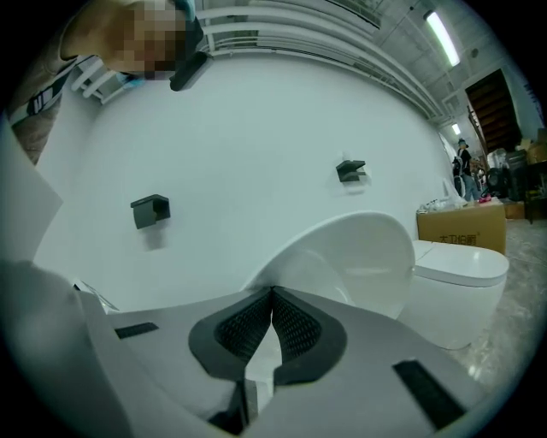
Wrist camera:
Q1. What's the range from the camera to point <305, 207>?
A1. ~65.8 centimeters.

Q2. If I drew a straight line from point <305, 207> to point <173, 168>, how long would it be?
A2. ~74.9 centimeters.

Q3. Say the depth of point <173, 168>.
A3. ~57.3 centimeters.

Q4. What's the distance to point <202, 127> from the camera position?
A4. ~61.1 centimeters.

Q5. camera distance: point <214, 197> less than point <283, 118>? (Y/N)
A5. Y.

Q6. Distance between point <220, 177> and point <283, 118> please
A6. ~54.6 centimeters.

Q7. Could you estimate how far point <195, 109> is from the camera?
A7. ~61.1 centimeters.

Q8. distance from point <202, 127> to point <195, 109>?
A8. ~19.1 centimeters.

